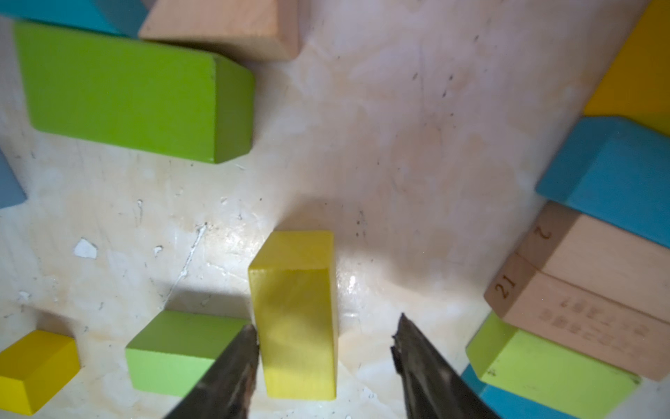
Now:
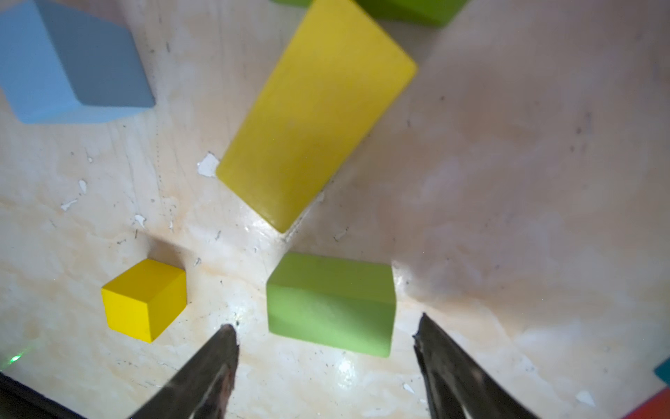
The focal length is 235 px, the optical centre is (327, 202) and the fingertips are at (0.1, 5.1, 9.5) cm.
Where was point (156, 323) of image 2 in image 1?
[38, 395]
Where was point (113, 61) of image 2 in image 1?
out of view
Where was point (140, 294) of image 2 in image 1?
[16, 372]
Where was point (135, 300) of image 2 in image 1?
[10, 379]
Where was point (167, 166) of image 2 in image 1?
[45, 249]
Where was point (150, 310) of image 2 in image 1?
[28, 386]
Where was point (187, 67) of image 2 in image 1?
[52, 170]
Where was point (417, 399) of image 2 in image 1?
out of view
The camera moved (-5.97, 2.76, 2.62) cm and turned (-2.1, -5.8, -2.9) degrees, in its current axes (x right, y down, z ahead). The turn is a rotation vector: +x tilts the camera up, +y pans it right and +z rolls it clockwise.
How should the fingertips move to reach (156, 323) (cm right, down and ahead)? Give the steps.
Same point in image 1: (38, 395)
Lens distortion: small
With the camera's turn undone = (38, 395) rotated by (2.1, 5.8, 2.9) degrees = (90, 349)
Disparity in x = 90 - 156 = -66 px
Pixels from centre = 90 - 327 = -237 px
Depth = (focal length * move right - pixels from centre * move ahead) / disparity = (235 * (-5.97) - (-237) * 2.62) / (-66) = (-1402.95 - (-620.94)) / (-66) = -782.01 / (-66) = 11.8 cm
Right of the camera: about -8.6 cm
Down from the camera: about 5.7 cm
Offset = (right, down, depth) - fingertips = (-8.6, 5.7, 11.8) - (0.1, 5.1, 9.5) = (-8.7, 0.6, 2.3) cm
Would closing now pinch that exact spot? no
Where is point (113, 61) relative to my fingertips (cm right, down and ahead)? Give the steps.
Same point in image 1: out of view, so can't triangulate
Depth by eye: about 8.8 cm
Right of the camera: about -8.0 cm
Down from the camera: about -4.9 cm
Offset = (right, down, depth) - fingertips = (-8.0, -4.9, 8.8) - (0.1, 5.1, 9.5) = (-8.1, -10.0, -0.7) cm
Would closing now pinch that exact spot? no
